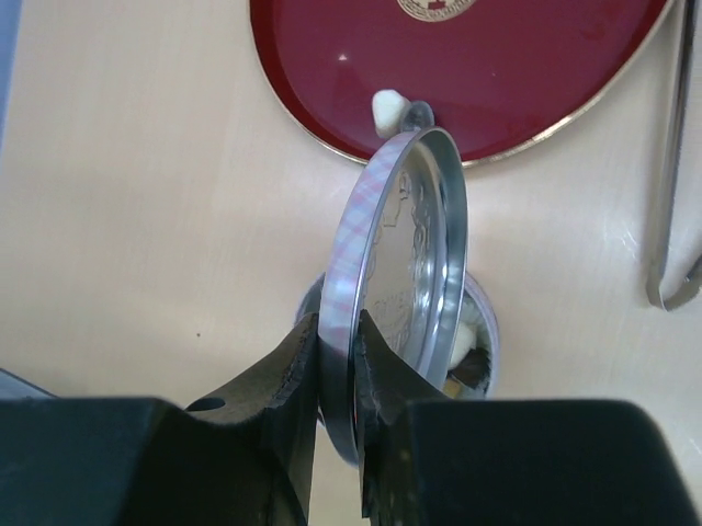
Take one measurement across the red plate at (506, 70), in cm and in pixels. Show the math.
Real size: about 24.1 cm
Edge pixels: (270, 81), (610, 81)
Size in the image = 610 - 270 = 340 px
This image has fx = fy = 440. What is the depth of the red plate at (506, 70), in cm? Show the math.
Depth = focal length * real size / size in the image = 440 * 24.1 / 340 = 31.2 cm
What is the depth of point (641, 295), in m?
0.279
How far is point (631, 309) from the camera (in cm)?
28.1
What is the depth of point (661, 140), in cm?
27.3
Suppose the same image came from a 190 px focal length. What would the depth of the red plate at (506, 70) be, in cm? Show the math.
Depth = focal length * real size / size in the image = 190 * 24.1 / 340 = 13.5 cm
